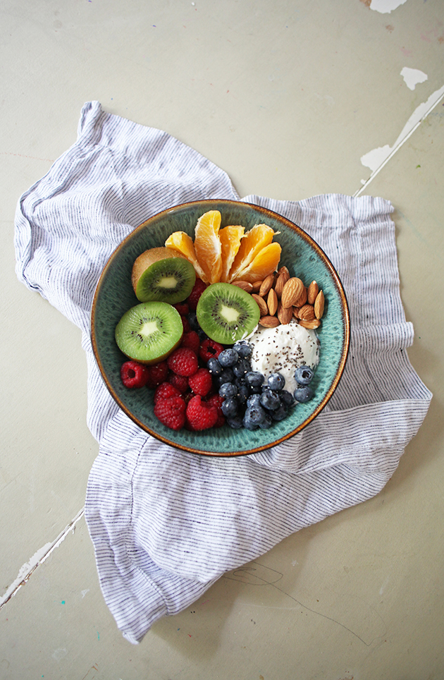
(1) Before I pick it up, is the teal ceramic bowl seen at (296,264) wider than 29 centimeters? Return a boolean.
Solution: false
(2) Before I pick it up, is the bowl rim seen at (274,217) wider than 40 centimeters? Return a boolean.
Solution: false
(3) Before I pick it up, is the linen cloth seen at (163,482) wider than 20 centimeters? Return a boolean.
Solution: true
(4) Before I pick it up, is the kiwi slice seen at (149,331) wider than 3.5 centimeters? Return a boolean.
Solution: true
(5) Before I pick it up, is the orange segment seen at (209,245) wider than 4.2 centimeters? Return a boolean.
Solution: false
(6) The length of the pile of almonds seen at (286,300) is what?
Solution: I'd guess 0.066 meters.
